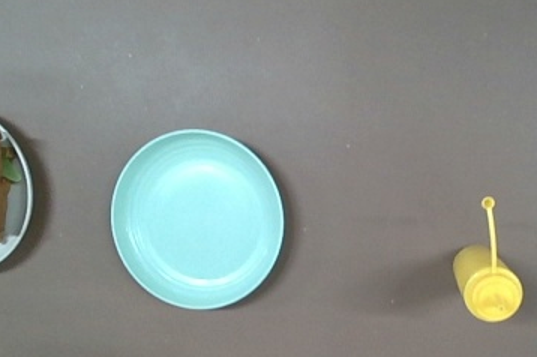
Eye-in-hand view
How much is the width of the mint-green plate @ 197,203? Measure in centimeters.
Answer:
19.7 cm.
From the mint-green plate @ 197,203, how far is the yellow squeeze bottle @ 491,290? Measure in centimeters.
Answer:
34.2 cm.
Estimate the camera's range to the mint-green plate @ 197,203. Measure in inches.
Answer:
25.9 in.
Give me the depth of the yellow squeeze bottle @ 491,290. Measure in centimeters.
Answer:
47.4 cm.
